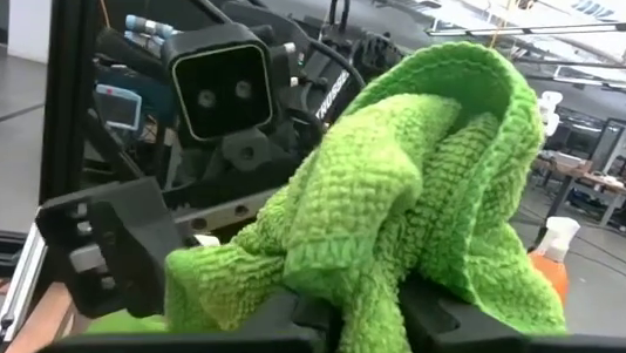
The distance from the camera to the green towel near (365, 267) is 7.1 cm.
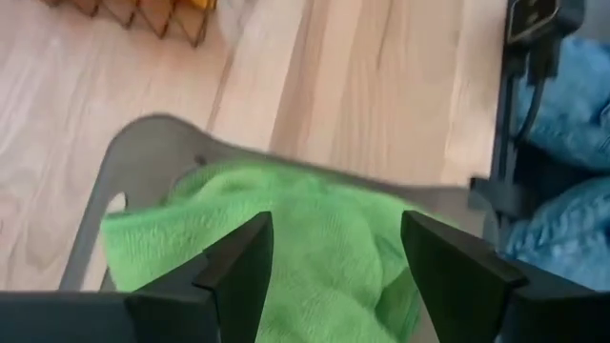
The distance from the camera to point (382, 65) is 26.2 cm.
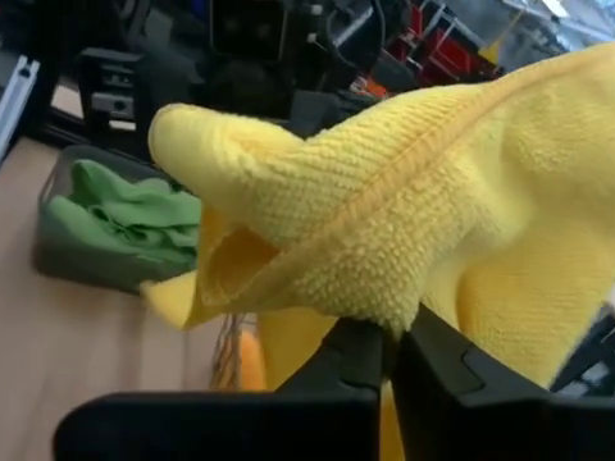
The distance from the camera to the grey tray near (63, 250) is 43.4 cm.
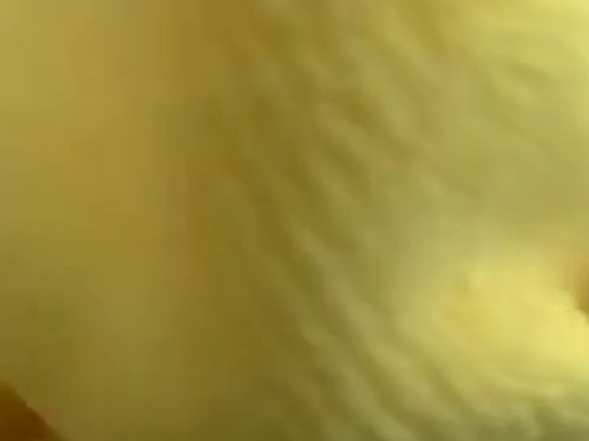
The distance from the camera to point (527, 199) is 6.7 cm.
